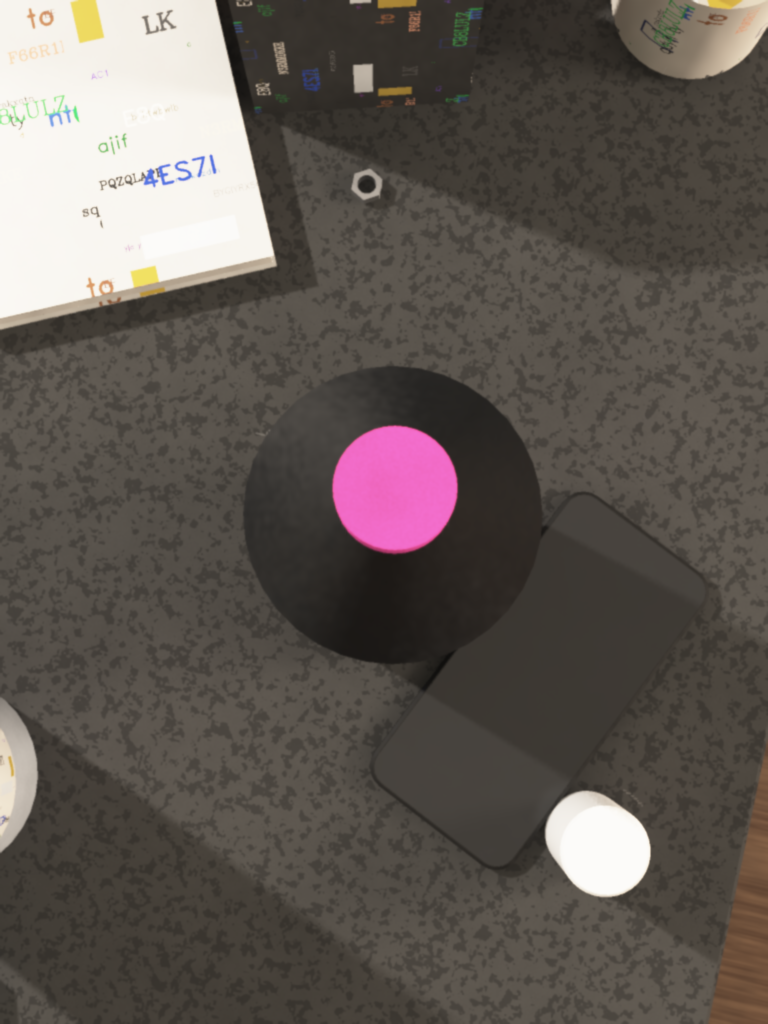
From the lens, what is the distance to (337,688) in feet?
2.18

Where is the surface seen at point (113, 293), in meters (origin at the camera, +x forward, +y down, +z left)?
(0.670, -0.098, 0.121)

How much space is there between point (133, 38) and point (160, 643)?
0.27m

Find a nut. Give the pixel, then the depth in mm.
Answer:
[362,177], 680 mm

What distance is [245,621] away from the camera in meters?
0.67

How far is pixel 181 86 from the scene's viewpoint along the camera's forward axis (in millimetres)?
668

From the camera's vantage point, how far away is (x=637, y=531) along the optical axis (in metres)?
0.66

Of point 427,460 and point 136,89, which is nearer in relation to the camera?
point 427,460

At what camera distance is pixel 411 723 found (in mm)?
656

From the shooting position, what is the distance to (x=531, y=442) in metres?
0.67

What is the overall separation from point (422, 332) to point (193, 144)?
0.13m

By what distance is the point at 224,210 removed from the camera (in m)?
0.66

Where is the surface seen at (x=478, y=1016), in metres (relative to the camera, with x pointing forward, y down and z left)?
(0.654, 0.221, -0.041)

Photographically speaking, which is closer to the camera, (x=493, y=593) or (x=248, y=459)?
(x=493, y=593)

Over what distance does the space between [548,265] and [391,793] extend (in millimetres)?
248

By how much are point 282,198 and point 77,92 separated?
0.335 ft

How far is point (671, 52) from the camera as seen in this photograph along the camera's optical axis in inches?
25.90

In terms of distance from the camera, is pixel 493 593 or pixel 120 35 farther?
pixel 120 35
